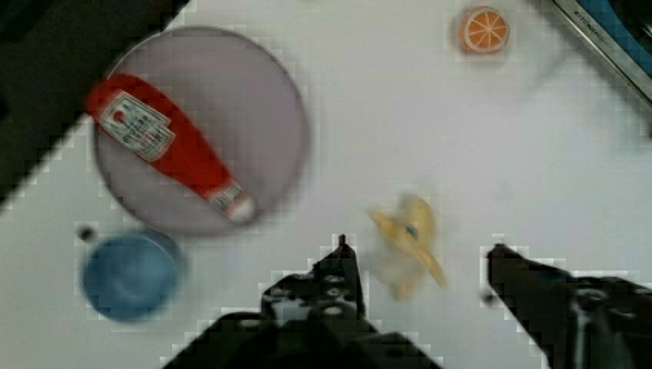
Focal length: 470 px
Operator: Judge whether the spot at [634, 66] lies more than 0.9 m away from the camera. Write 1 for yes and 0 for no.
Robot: 0
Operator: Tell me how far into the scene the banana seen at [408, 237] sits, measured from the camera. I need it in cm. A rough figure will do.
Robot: Its depth is about 58 cm.
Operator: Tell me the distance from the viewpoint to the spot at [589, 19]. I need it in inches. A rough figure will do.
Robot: Approximately 23 in.
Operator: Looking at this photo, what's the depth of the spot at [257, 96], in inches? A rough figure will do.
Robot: Around 23 in.
